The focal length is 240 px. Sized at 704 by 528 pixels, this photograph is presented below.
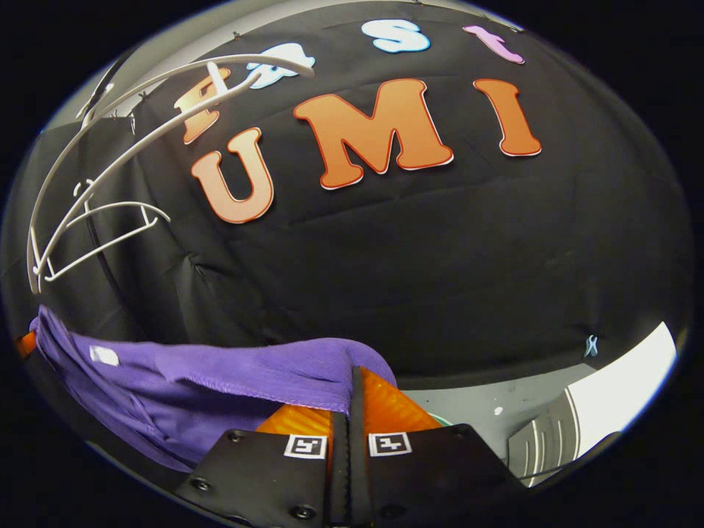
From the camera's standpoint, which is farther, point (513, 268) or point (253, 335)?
point (253, 335)

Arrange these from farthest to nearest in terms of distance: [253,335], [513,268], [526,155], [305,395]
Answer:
[253,335], [513,268], [526,155], [305,395]

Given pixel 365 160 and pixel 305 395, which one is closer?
pixel 305 395

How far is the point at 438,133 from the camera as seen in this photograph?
0.478 metres

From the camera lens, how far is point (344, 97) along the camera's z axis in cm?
46.3

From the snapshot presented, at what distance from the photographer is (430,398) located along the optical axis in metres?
0.840

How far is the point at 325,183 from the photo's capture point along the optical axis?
0.595 metres

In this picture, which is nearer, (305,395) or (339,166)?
(305,395)

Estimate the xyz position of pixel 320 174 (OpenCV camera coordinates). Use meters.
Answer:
(-0.084, -0.275, 0.587)

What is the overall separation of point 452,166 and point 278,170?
0.470 m

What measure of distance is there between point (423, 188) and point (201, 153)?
2.317 feet

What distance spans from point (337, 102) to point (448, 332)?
0.887 m

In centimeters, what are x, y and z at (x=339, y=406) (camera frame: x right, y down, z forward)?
(-0.5, 7.1, 8.6)

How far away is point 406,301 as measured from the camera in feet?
2.399

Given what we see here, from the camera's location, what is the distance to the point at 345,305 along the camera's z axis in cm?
78.4

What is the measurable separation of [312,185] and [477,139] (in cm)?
46.7

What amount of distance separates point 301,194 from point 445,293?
544 mm

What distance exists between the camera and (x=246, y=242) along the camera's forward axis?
2.417 ft

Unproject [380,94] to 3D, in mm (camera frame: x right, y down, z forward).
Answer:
(78, -480, 442)

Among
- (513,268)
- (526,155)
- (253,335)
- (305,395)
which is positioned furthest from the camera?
(253,335)

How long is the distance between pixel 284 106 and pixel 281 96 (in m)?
0.043

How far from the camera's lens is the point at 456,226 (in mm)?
584

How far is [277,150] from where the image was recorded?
566 millimetres
